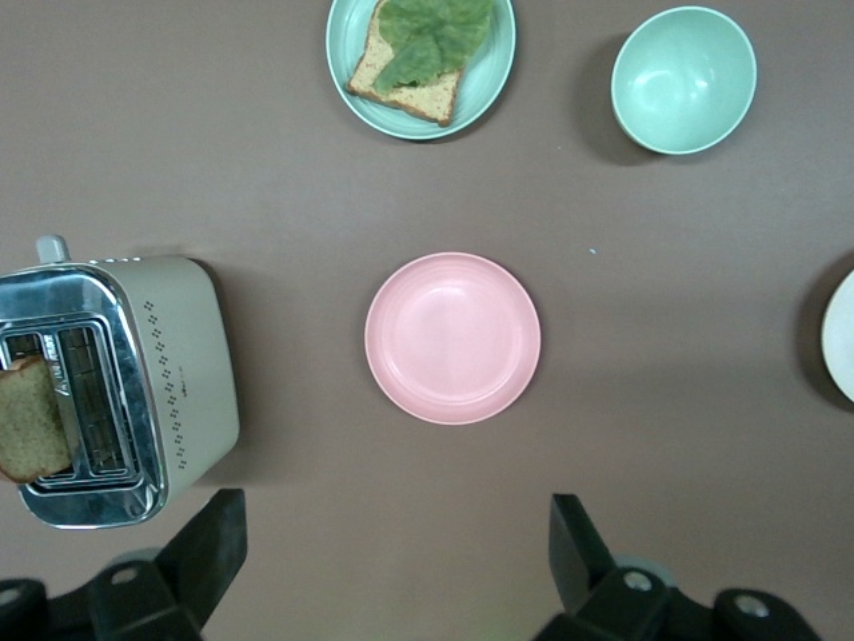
If the toaster were pushed a little toward the right edge of the frame, would it get farther from the centre?
no
Of the two upright gridlines in a rule-of-thirds overlay, which one, right or left, is more distant from the toaster?
right
